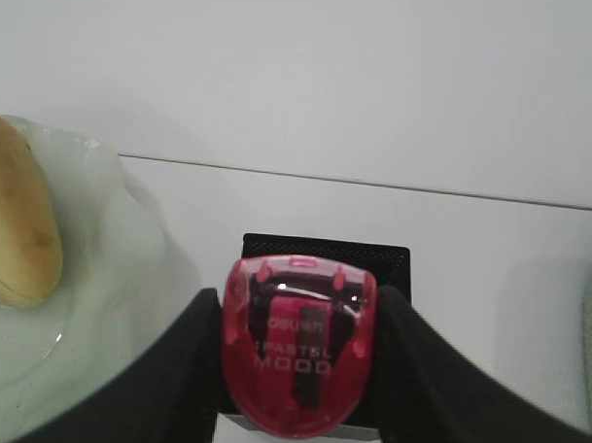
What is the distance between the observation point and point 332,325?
0.105 m

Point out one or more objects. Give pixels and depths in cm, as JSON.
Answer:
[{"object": "red pencil sharpener", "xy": [298, 345], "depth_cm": 10.4}]

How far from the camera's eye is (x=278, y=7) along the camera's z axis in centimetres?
41.3

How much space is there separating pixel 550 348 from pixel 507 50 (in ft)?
0.783

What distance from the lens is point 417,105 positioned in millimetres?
366

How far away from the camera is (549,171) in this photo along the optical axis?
1.115 ft

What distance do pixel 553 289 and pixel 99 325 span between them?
282 mm

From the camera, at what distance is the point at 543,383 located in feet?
0.922

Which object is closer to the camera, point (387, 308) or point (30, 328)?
point (387, 308)

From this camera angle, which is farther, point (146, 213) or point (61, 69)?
point (61, 69)

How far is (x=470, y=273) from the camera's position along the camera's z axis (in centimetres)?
31.0

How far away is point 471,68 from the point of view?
14.98 inches

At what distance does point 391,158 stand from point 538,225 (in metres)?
0.108

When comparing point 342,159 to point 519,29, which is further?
point 519,29

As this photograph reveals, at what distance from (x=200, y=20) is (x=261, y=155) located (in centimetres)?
14.9

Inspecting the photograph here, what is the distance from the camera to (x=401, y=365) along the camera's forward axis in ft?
0.291

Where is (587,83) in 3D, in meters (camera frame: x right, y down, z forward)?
(0.229, -0.109, 0.372)

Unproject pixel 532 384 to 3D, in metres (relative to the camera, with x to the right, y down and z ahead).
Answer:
(0.136, 0.094, 0.281)
